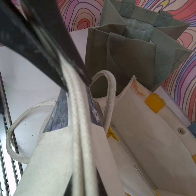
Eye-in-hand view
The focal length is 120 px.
Measured against the claw, the cream bag at pixel (151,137) lies right.
Projected onto the approach axis, the distance from the fingertips to the cream bag at pixel (151,137) comes to twenty-one centimetres.
